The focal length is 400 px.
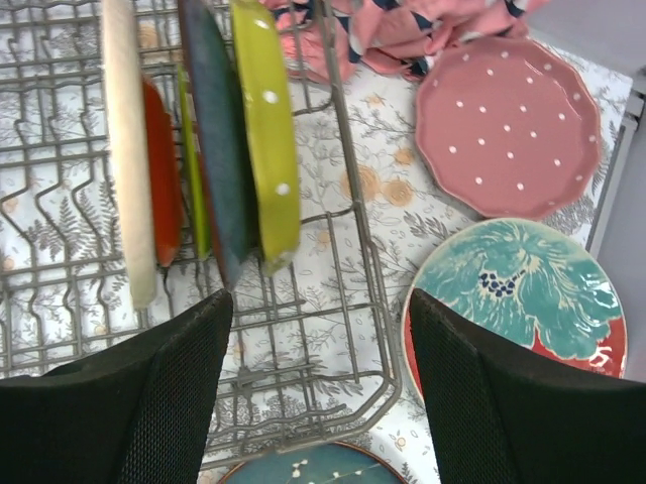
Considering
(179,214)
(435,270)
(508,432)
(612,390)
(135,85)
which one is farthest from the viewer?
(435,270)

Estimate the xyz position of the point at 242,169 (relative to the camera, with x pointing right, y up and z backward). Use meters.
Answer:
(-0.043, 0.041, -0.212)

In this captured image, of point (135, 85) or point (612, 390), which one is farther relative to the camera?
point (135, 85)

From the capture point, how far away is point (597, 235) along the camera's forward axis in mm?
419

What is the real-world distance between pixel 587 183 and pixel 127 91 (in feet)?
1.35

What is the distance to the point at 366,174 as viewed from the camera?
0.40 m

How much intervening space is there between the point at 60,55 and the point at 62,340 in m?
0.28

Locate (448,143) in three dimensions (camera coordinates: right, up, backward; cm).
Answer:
(12.7, 10.4, -40.1)

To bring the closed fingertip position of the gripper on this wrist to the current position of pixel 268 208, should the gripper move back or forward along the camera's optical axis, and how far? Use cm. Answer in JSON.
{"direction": "forward", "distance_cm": 6.8}

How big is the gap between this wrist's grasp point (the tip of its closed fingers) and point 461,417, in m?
0.07

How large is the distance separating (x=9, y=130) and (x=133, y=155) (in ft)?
0.94

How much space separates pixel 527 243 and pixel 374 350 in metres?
0.18

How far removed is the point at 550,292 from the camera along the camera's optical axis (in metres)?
0.39

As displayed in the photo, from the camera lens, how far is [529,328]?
381mm

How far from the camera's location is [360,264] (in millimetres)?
388

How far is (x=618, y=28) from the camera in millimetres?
423

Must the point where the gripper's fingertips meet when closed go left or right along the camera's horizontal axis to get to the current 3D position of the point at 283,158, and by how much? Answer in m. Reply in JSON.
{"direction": "left", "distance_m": 0.020}

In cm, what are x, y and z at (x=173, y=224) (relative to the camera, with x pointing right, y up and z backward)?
(-10.5, 1.5, -27.7)

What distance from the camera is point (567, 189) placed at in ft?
1.31

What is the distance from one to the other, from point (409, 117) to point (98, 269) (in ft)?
1.11

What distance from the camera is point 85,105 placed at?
0.38m

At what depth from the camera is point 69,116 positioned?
38.0cm

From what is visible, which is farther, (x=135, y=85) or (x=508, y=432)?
(x=135, y=85)

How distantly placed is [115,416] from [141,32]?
438 millimetres

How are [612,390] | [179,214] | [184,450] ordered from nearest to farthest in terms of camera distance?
[612,390]
[184,450]
[179,214]

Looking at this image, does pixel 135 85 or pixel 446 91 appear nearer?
pixel 135 85

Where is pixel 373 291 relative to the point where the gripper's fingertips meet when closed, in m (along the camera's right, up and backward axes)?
(0.050, -0.025, -0.233)
